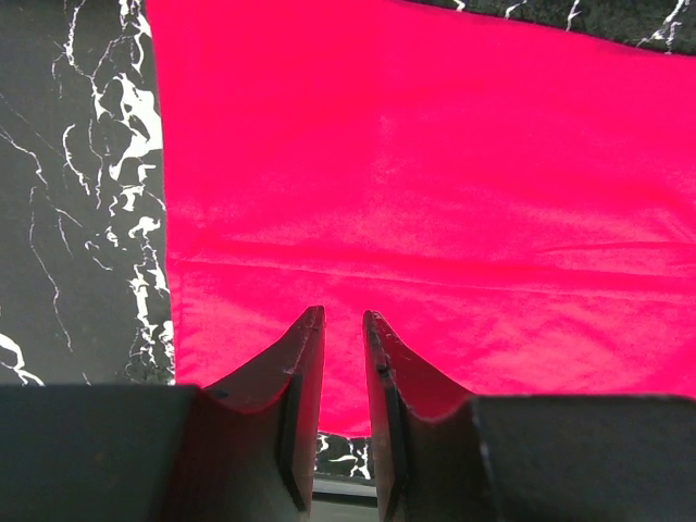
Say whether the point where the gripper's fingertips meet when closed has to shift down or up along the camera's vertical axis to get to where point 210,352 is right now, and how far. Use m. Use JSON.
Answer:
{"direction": "down", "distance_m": 0.043}

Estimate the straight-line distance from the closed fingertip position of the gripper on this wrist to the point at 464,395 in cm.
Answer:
7.5

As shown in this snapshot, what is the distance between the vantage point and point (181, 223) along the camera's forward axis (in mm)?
247

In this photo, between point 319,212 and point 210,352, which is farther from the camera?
point 210,352

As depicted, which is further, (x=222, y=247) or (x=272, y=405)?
(x=222, y=247)

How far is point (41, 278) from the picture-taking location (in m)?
0.283

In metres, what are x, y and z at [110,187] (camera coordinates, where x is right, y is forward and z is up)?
(-0.139, 0.245, 0.045)

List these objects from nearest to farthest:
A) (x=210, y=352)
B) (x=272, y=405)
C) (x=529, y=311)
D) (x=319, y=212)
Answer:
1. (x=272, y=405)
2. (x=319, y=212)
3. (x=529, y=311)
4. (x=210, y=352)

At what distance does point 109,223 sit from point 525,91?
0.244m

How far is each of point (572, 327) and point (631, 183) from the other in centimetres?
9.8

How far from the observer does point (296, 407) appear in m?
0.077

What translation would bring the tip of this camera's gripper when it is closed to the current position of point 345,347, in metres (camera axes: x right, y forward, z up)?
(-0.001, 0.139, -0.037)

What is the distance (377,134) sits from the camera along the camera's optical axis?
0.711ft

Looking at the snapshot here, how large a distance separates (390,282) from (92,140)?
0.187 meters

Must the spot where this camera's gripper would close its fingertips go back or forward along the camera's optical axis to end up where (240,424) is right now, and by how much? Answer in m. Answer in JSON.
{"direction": "back", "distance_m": 0.106}

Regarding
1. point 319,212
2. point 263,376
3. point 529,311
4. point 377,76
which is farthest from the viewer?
point 529,311

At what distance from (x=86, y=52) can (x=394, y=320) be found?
0.223m

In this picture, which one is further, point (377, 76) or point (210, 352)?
point (210, 352)

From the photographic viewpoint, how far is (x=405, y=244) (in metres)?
0.247

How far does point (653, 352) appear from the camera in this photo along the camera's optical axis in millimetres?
276

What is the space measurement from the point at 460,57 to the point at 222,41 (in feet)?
0.369

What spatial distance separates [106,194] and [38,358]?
166 mm

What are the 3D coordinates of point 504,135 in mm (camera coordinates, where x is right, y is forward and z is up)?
(78, 212, 65)

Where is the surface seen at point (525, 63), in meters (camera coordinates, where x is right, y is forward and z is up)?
(0.082, 0.196, 0.094)

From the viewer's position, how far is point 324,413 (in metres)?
0.325

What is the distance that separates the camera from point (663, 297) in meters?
0.252

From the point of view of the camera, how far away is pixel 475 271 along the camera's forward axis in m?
0.252
